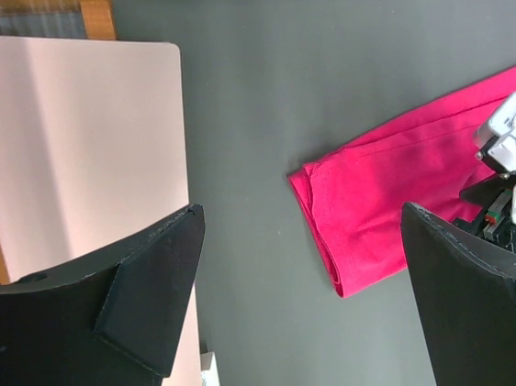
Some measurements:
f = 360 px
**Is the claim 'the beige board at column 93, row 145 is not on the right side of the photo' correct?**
Yes

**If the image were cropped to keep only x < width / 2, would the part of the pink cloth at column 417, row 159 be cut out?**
Yes

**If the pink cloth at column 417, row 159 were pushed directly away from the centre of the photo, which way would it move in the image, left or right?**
Right

